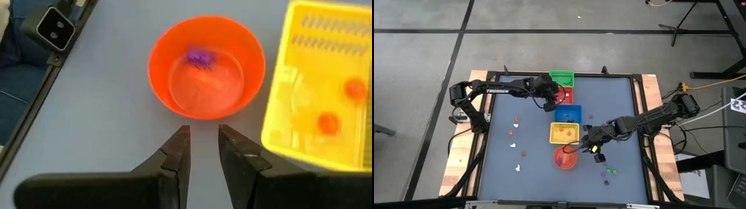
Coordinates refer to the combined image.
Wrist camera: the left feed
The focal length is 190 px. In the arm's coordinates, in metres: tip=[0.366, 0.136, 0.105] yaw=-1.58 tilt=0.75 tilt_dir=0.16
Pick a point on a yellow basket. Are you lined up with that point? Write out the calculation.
Yellow basket: at (279, 139)
Spot straight below the gripper: (208, 156)
Gap right in the image ≈ 0.075 m
Gap up in the image ≈ 0.017 m
Image right, in the arm's axes = (cos(yaw), sin(yaw)) = (cos(-1.58), sin(-1.58)) = (-0.009, -1.000)
Image up, in the arm's axes = (-sin(yaw), cos(yaw)) = (1.000, -0.009)
Move = gap right × image right + gap up × image up = 0.075 × (-0.009, -1.000) + 0.017 × (1.000, -0.009) = (0.016, -0.075) m
Goal = tip + move = (0.366, 0.136) + (0.016, -0.075) = (0.382, 0.061) m
Distance to move = √(0.016² + (-0.075)²) = 0.077 m
Lined up (within 0.02 m)? 0.077 ≥ 0.02, so no
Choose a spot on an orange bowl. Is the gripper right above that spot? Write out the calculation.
Orange bowl: at (159, 87)
Spot straight below the gripper: (208, 156)
Gap right in the image ≈ -0.049 m
Gap up in the image ≈ 0.072 m
Image right, in the arm's axes = (cos(yaw), sin(yaw)) = (cos(-1.58), sin(-1.58)) = (-0.009, -1.000)
Image up, in the arm's axes = (-sin(yaw), cos(yaw)) = (1.000, -0.009)
Move = gap right × image right + gap up × image up = -0.049 × (-0.009, -1.000) + 0.072 × (1.000, -0.009) = (0.072, 0.048) m
Goal = tip + move = (0.366, 0.136) + (0.072, 0.048) = (0.438, 0.184) m
Distance to move = √(0.072² + 0.048²) = 0.087 m
Lined up (within 0.02 m)? 0.087 ≥ 0.02, so no
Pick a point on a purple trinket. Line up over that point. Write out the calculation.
Purple trinket: at (199, 57)
Spot straight below the gripper: (208, 156)
Gap right in the image ≈ -0.006 m
Gap up in the image ≈ 0.120 m
Image right, in the arm's axes = (cos(yaw), sin(yaw)) = (cos(-1.58), sin(-1.58)) = (-0.009, -1.000)
Image up, in the arm's axes = (-sin(yaw), cos(yaw)) = (1.000, -0.009)
Move = gap right × image right + gap up × image up = -0.006 × (-0.009, -1.000) + 0.120 × (1.000, -0.009) = (0.120, 0.005) m
Goal = tip + move = (0.366, 0.136) + (0.120, 0.005) = (0.486, 0.141) m
Distance to move = √(0.120² + 0.005²) = 0.120 m
Lined up to begin with (within 0.02 m)? 0.120 ≥ 0.02, so no
